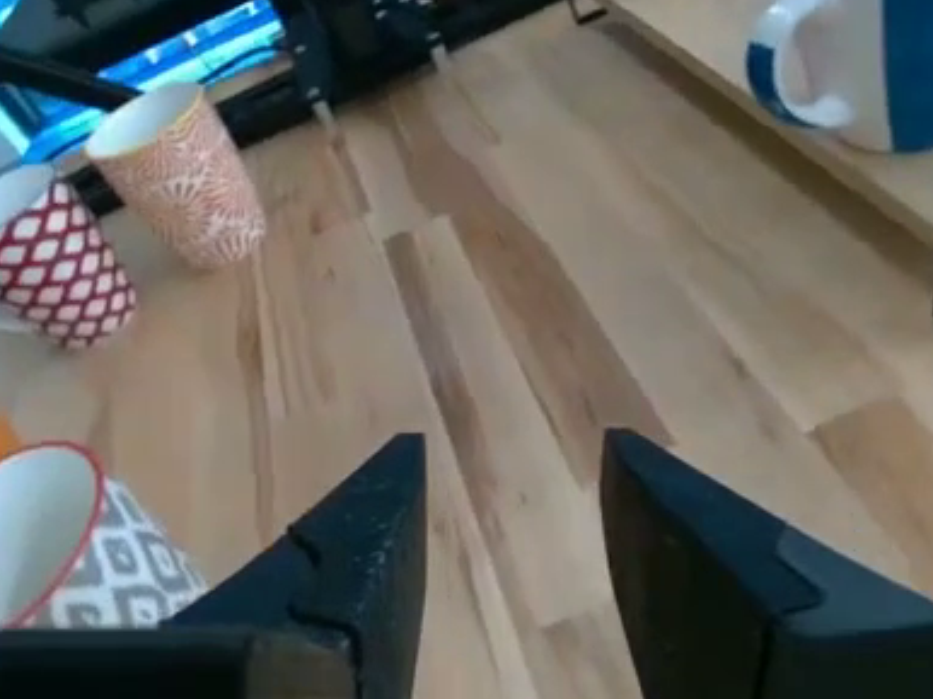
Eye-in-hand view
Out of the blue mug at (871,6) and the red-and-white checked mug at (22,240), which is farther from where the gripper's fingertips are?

The red-and-white checked mug.

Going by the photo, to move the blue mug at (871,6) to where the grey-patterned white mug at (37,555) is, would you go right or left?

Left.

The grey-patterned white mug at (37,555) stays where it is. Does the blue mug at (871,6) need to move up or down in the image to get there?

Down.

